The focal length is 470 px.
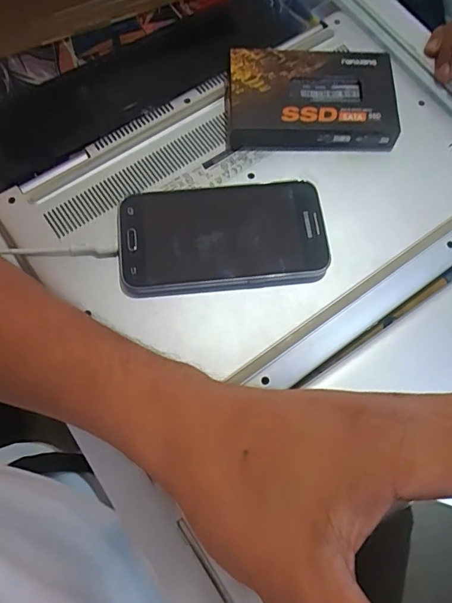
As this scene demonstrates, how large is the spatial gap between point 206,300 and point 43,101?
20.6cm

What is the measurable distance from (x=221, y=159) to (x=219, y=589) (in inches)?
10.39

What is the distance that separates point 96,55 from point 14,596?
347mm

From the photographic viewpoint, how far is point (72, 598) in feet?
0.785

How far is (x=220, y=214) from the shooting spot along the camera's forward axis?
0.301m

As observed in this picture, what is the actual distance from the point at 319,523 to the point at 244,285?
16.8 centimetres

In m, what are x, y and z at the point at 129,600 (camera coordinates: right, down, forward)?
(-0.059, 0.181, 0.287)

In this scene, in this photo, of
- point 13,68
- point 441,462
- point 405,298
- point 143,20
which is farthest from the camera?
point 143,20

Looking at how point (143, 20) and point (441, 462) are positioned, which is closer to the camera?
point (441, 462)

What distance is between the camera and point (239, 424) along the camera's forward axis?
0.567 ft

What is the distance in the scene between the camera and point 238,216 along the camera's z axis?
30.2cm

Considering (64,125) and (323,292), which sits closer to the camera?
(323,292)

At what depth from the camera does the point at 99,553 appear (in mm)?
292

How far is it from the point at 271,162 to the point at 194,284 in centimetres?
10.4

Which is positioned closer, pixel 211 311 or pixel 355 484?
pixel 355 484

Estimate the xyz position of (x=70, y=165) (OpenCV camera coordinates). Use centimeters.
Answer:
(-10.5, -9.2, 31.9)

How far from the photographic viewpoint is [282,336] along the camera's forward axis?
0.942 feet

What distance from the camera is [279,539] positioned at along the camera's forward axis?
149mm

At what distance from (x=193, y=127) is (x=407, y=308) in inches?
7.47

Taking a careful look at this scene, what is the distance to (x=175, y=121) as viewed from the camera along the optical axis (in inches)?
13.04

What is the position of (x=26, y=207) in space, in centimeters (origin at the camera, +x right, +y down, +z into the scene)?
(-12.9, -6.1, 30.7)

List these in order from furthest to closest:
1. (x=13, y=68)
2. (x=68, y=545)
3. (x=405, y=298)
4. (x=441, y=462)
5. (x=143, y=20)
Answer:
(x=143, y=20) → (x=13, y=68) → (x=405, y=298) → (x=68, y=545) → (x=441, y=462)

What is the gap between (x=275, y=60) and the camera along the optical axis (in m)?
0.327
